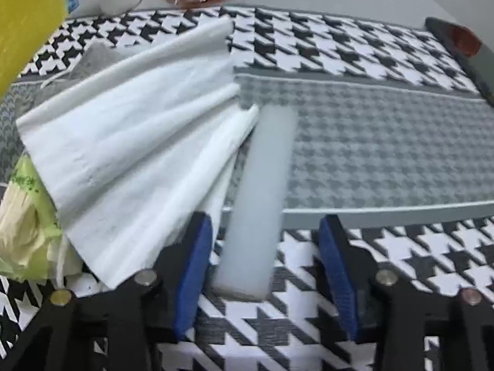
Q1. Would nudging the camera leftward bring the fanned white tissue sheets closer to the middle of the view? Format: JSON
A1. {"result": "yes"}

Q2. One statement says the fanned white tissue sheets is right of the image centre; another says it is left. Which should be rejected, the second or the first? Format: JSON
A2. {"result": "the first"}

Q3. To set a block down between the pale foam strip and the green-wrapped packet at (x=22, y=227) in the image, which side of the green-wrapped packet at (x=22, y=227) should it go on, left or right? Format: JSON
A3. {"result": "right"}

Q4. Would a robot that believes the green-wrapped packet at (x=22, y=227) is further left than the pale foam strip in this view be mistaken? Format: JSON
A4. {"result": "no"}

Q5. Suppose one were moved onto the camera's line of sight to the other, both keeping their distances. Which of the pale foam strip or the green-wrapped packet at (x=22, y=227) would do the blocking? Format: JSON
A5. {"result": "the green-wrapped packet"}

